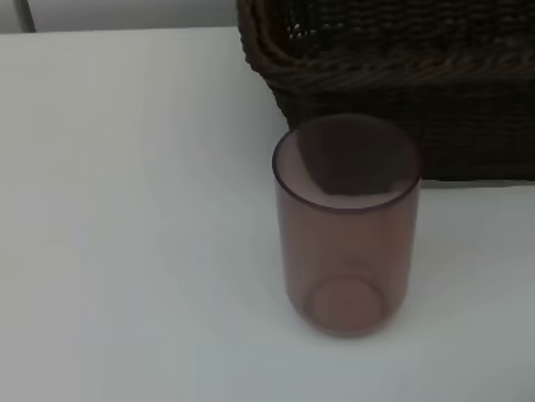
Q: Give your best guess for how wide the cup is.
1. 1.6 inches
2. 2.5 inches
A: 2. 2.5 inches
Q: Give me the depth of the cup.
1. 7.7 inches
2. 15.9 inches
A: 2. 15.9 inches
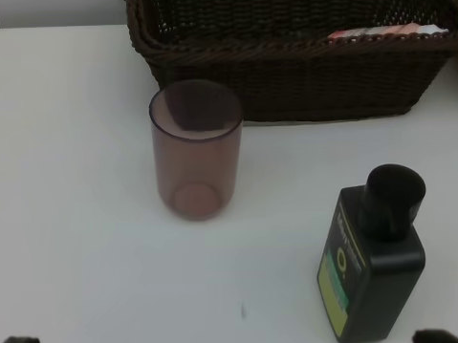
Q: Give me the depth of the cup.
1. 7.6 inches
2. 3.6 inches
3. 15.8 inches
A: 3. 15.8 inches
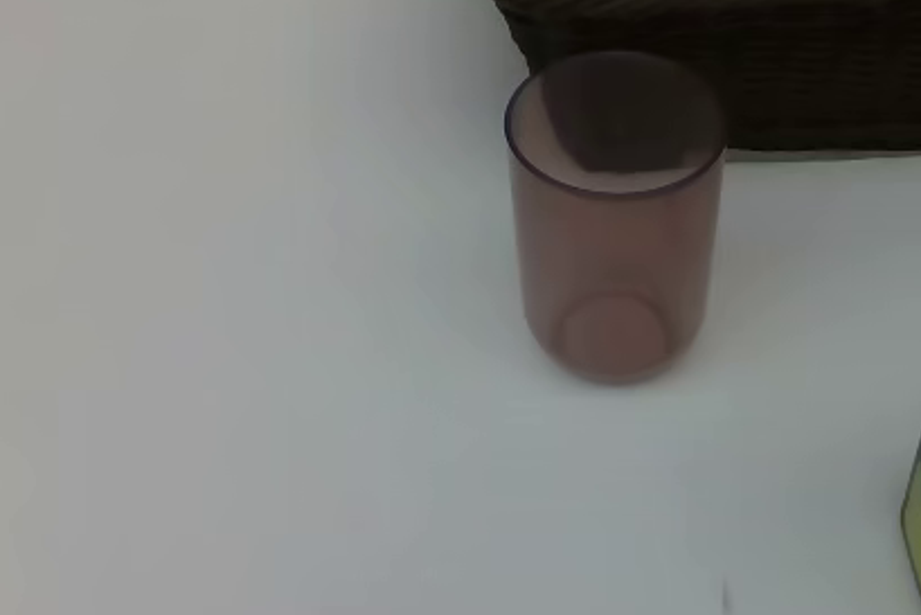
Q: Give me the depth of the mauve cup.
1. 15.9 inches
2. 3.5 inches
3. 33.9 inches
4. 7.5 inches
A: 1. 15.9 inches
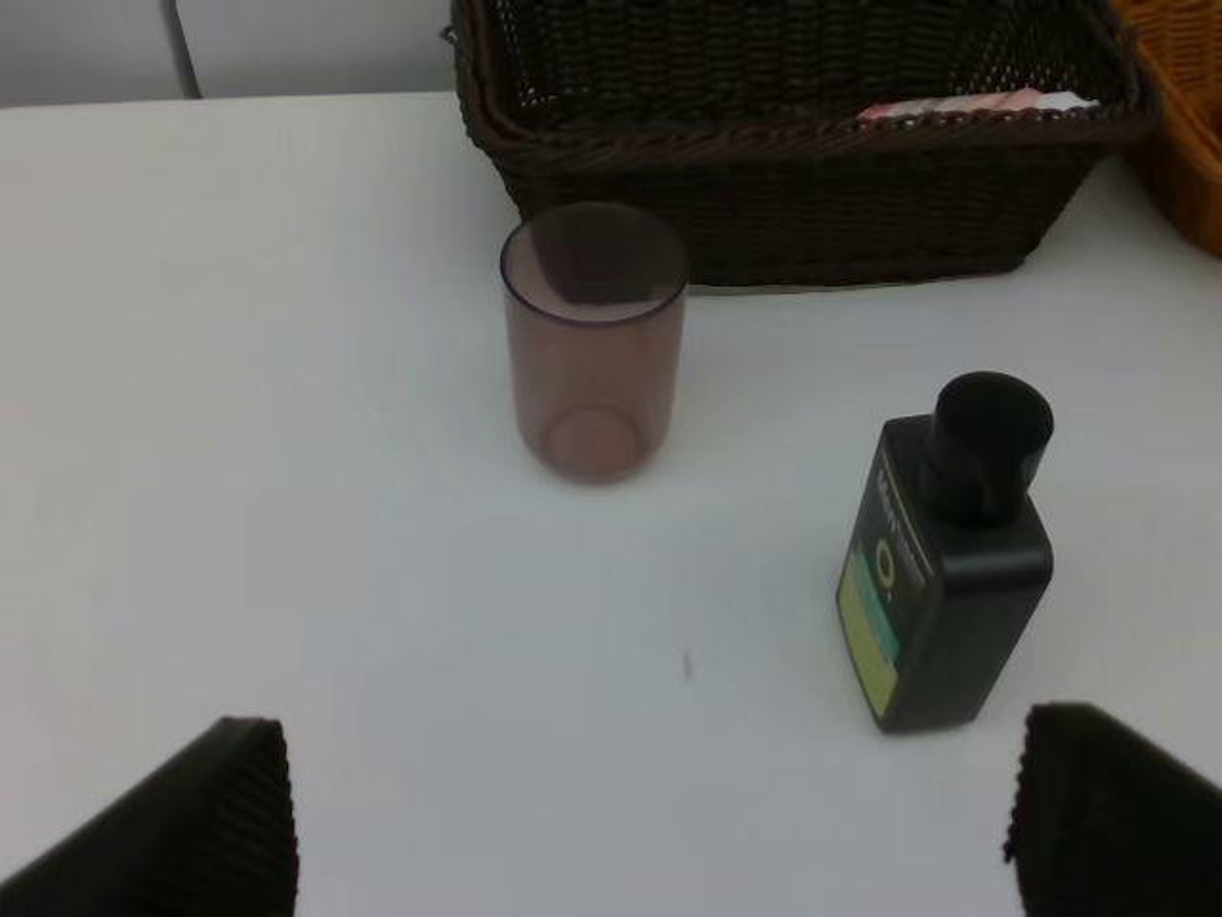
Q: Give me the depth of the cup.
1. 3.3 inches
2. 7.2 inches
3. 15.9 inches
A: 3. 15.9 inches
